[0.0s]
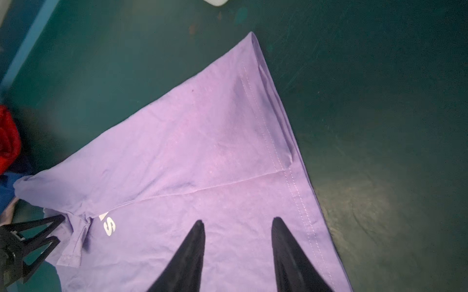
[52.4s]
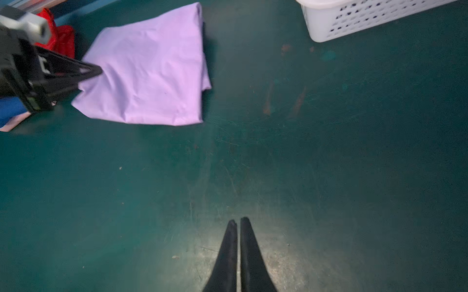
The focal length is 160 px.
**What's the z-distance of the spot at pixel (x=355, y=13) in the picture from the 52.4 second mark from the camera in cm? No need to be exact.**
Estimated at 20 centimeters.

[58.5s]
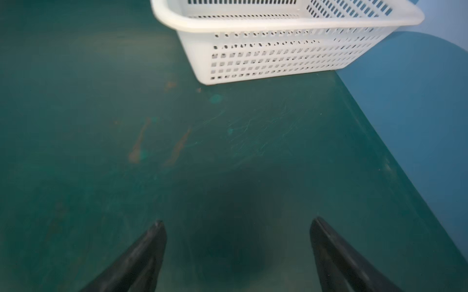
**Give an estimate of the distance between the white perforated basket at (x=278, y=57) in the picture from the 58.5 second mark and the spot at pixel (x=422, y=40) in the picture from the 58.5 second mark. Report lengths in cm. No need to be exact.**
My estimate is 19 centimeters.

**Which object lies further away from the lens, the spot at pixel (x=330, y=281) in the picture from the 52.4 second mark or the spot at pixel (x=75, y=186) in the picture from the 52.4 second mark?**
The spot at pixel (x=75, y=186) in the picture from the 52.4 second mark is deeper.

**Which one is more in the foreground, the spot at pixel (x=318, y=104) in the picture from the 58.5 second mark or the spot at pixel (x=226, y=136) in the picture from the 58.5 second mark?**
The spot at pixel (x=226, y=136) in the picture from the 58.5 second mark is closer.

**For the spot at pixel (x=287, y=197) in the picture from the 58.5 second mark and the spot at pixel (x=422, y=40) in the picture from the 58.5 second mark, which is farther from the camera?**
I'd go with the spot at pixel (x=422, y=40) in the picture from the 58.5 second mark.

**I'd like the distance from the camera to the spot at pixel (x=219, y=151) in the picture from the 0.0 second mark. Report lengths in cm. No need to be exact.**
The spot at pixel (x=219, y=151) in the picture from the 0.0 second mark sits about 20 centimeters away.

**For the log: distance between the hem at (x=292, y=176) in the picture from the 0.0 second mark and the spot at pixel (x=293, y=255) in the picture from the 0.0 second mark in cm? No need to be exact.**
Close to 11 centimeters.

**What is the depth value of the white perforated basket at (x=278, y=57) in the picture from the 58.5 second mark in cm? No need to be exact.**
Approximately 22 centimeters.

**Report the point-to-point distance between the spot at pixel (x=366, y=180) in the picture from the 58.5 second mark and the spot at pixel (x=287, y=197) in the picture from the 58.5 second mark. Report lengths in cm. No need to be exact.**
Close to 11 centimeters.

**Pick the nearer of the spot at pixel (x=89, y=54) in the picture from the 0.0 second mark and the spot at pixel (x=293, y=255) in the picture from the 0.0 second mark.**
The spot at pixel (x=293, y=255) in the picture from the 0.0 second mark is the nearer one.

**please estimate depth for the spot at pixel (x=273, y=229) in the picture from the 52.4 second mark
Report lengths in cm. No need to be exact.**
22 centimeters from the camera.

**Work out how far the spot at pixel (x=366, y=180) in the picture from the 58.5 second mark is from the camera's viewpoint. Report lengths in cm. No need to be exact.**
I'd say 21 centimeters.

